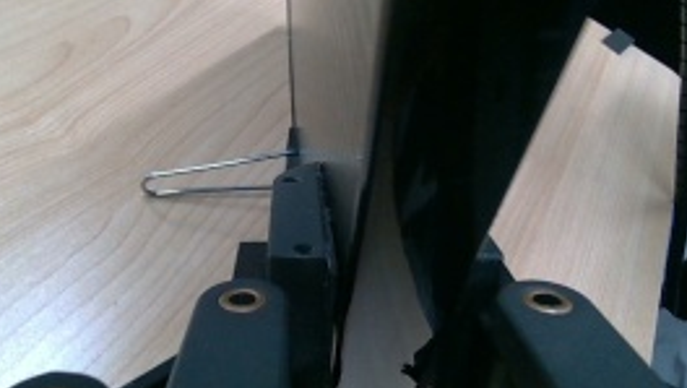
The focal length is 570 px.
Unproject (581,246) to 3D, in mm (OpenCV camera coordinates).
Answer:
(143, 32, 351)

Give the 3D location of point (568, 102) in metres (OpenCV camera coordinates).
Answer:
(0.173, -0.070, 0.450)

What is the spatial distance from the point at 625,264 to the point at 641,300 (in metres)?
0.025

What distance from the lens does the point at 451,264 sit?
6.6 cm

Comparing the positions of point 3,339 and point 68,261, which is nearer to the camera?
point 3,339

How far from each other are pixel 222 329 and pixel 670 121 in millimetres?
520

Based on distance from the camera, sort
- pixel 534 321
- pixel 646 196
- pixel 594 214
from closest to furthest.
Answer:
1. pixel 534 321
2. pixel 594 214
3. pixel 646 196

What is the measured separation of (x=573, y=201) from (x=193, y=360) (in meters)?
0.353

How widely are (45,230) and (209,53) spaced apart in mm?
151

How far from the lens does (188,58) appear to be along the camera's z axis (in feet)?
1.055

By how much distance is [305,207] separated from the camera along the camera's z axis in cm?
9.9

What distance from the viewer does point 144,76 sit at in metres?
0.300

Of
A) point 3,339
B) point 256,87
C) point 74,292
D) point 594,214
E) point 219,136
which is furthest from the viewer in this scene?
point 594,214

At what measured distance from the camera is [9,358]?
0.629ft

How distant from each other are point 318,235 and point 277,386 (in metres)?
0.033

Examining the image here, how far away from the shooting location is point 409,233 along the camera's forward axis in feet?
0.208

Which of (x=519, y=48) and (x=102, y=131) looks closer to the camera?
(x=519, y=48)

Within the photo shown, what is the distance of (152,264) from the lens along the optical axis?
235 millimetres

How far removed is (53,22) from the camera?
0.300 m

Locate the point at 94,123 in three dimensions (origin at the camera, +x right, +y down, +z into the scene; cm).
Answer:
(-12.2, -3.4, 26.9)

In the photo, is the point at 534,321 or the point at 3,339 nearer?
the point at 534,321

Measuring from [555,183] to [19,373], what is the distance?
32.3 cm

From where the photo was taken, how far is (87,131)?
0.866 feet
